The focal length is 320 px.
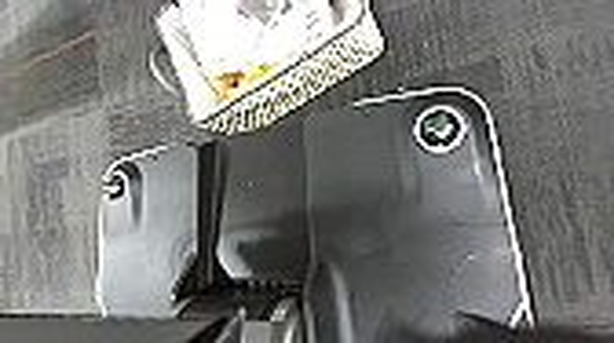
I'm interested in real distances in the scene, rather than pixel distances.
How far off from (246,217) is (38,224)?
1068 mm

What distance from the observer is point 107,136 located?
39.41 inches

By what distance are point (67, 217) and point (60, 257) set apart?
144mm

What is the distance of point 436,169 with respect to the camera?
374 millimetres

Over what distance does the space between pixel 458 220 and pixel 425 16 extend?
47.7 cm

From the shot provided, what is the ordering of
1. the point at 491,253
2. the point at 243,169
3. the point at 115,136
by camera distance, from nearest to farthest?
the point at 491,253
the point at 243,169
the point at 115,136

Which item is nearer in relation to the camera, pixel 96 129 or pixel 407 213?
pixel 407 213

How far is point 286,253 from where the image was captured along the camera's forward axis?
0.466m

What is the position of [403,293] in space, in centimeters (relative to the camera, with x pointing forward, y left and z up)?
(37.2, -12.3, -13.9)

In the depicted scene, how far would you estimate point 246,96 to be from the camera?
61.8 cm

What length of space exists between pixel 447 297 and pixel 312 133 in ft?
0.859

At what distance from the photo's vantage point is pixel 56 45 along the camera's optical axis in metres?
1.112

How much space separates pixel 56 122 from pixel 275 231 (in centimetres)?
105.7

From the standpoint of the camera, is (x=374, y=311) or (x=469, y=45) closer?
(x=374, y=311)

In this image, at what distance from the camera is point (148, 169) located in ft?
1.876

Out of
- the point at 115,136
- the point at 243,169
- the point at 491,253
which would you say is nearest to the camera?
the point at 491,253

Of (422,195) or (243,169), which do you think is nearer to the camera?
(422,195)

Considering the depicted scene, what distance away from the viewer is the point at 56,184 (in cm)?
110.0

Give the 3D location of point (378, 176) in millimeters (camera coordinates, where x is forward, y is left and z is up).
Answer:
(403, -101, -3)

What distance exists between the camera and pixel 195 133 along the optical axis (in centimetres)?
86.2

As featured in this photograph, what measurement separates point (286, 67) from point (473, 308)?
18.12 inches

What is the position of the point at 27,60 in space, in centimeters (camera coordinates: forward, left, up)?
(118.0, 101.0, 42.7)

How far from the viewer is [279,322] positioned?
36.7 centimetres
